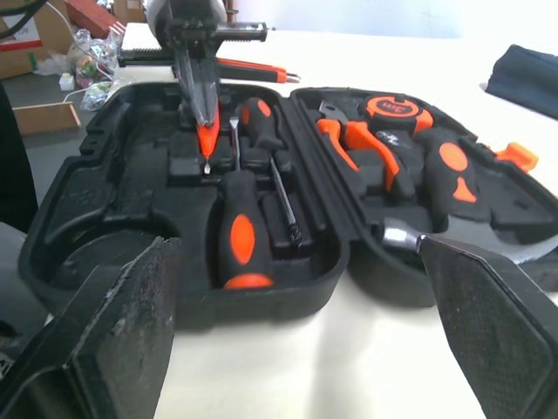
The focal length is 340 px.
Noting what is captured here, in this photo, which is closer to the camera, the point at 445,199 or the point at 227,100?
the point at 445,199

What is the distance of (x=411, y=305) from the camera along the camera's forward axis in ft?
0.57

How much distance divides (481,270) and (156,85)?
31.1 cm

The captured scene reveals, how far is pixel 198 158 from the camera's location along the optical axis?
0.23m

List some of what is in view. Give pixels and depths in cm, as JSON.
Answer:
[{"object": "small orange screwdriver", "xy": [207, 142], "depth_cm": 24.7}]

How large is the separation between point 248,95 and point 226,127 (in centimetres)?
6.6

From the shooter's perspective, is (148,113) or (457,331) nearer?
(457,331)

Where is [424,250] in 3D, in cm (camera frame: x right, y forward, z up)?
(4.2, 10.0, -1.3)

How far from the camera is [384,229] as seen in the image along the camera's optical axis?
0.628ft

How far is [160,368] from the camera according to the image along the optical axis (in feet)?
0.25

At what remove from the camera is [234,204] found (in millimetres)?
190

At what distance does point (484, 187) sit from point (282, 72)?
11.99 inches

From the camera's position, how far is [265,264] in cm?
16.1

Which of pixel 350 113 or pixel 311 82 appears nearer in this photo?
pixel 350 113

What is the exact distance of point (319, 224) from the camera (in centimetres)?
18.9

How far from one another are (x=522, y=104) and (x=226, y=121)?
434mm

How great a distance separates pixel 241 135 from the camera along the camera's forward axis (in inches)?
10.80

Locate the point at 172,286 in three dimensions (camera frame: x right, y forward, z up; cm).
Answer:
(-2.8, 9.1, -2.1)
